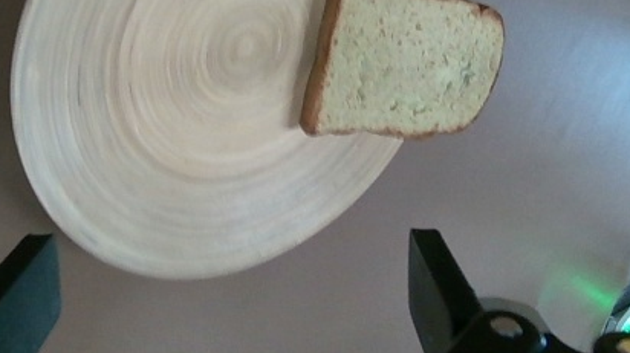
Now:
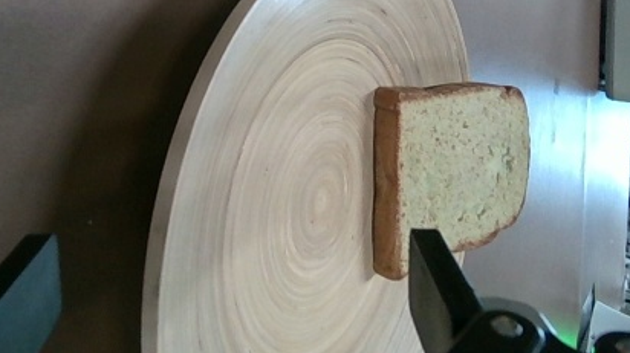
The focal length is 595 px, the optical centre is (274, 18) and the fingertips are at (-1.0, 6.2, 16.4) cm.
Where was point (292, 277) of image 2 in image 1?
[201, 95]
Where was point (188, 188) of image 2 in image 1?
out of view
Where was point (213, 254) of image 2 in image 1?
[107, 41]
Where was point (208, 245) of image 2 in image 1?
[102, 32]
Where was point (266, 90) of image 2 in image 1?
out of view
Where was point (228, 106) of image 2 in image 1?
out of view
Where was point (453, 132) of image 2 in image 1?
[402, 29]
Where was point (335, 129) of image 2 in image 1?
out of view
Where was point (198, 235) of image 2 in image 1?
[87, 21]
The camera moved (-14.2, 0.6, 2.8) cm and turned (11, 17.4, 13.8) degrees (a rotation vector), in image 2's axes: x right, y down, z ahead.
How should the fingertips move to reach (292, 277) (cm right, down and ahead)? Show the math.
Match in image 1: (201, 95)
Lens distortion: small
Without the rotation = (201, 95) rotated by (-11, -17.4, -13.8) degrees = (36, 269)
Shift in x = 36 - 292 = -256 px
Pixels from centre = 36 - 274 = -238 px
Depth = (focal length · move right - pixels from centre · move ahead) / shift = (595 · (-14.2) - (-238) · 2.8) / (-256) = (-8449 - (-666.4)) / (-256) = -7782.6 / (-256) = 30.4 cm
Right of the camera = (x - centre x) · depth / focal length = (292 - 274) · 30.4 / 595 = 0.9 cm
Down from the camera = (y - centre y) · depth / focal length = (277 - 18) · 30.4 / 595 = 13.2 cm
Offset = (right, down, depth) - fingertips = (0.9, 13.2, 30.4) - (-1.0, 6.2, 16.4) = (1.9, 7.0, 14.0) cm
If I closed now, would that point be between the fingertips? no
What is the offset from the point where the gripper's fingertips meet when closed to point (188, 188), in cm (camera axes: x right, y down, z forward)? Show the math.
Match in image 1: out of view, so can't triangulate
Depth ≈ 20.5 cm
Right of the camera = (x - centre x) · depth / focal length = (188 - 274) · 20.5 / 595 = -3.0 cm
Down from the camera = (y - centre y) · depth / focal length = (188 - 18) · 20.5 / 595 = 5.9 cm
Offset = (right, down, depth) - fingertips = (-3.0, 5.9, 20.5) - (-1.0, 6.2, 16.4) = (-2.0, -0.3, 4.1) cm
If I closed now, would that point be between the fingertips? no
